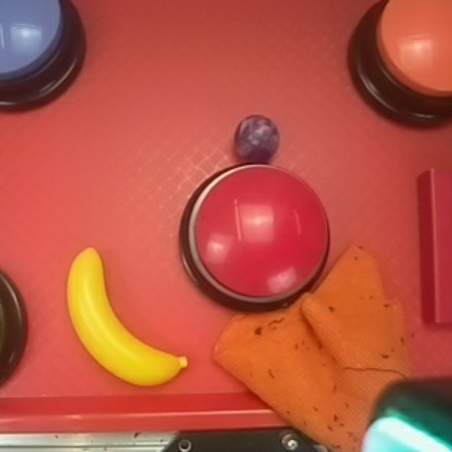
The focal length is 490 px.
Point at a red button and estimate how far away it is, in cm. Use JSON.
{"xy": [259, 234], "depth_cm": 26.3}
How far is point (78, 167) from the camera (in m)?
0.295
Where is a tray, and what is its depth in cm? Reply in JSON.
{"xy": [158, 102], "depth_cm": 29.8}
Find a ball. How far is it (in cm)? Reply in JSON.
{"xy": [253, 137], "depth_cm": 27.1}
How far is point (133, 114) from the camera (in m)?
0.298
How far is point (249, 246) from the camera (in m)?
0.264
